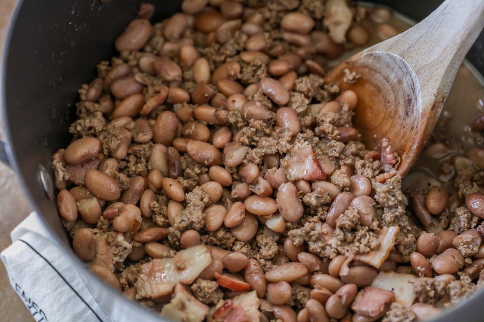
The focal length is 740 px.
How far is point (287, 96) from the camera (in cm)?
33.7
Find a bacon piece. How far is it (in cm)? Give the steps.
Position in the image: (302, 164)
Endpoints: (285, 155), (325, 177)
Apparent size = √((325 - 285)² + (177 - 155)²) = 46 px
Real size ≈ 1.9 cm
Depth = focal length × real size / apparent size = 740 × 1.9 / 46 = 30.6 cm
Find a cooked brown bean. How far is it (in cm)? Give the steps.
Position in the image: (255, 277)
Endpoints: (249, 259), (261, 297)
Apparent size = √((261 - 249)² + (297 - 259)²) = 40 px
Real size ≈ 1.6 cm
Depth = focal length × real size / apparent size = 740 × 1.6 / 40 = 29.6 cm
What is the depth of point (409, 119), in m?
0.323
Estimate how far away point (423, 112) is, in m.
0.314
